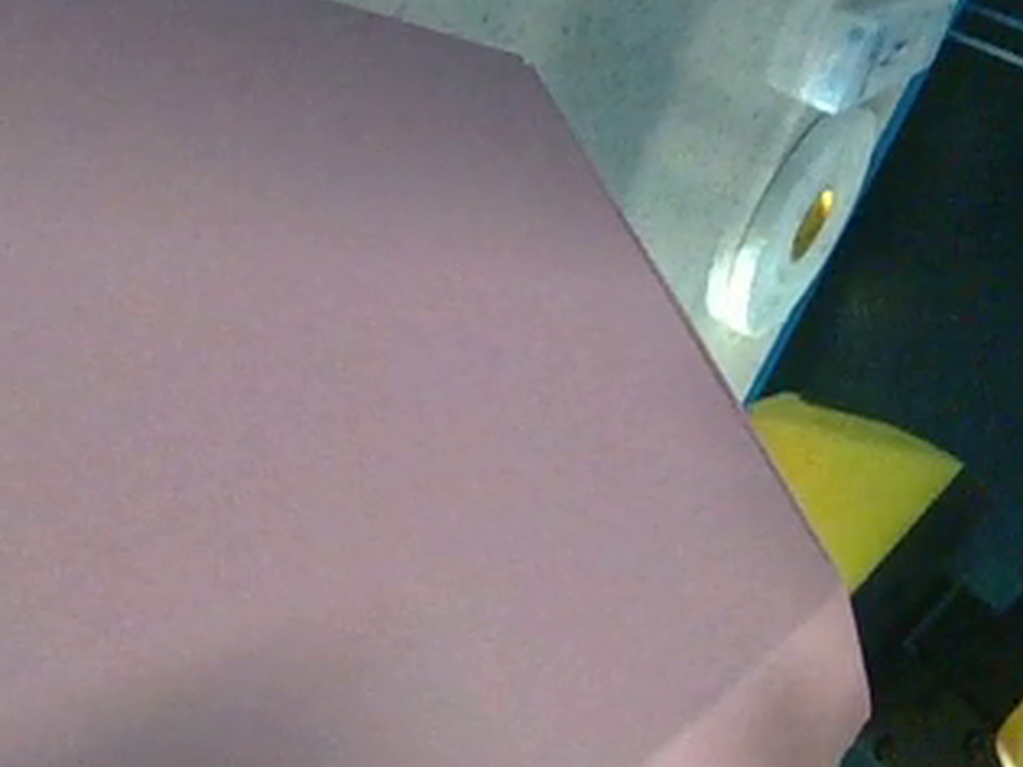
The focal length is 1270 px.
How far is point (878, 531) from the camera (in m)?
0.275
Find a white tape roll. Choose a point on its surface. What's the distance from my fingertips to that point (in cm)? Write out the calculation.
Where the fingertips would meet: at (484, 732), depth ≈ 9.3 cm
White tape roll: at (761, 277), depth ≈ 59.3 cm
Ahead = object depth − fingertip depth = 59.3 − 9.3 = 50.0 cm
Right of the fingertips ≈ 13.6 cm
Down from the fingertips ≈ -3.0 cm
Total distance = √(ahead² + right² + down²) = √(50.0² + 13.6² + (-3.0)²) = 51.9 cm
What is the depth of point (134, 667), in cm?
10.5
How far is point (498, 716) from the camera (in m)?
0.135
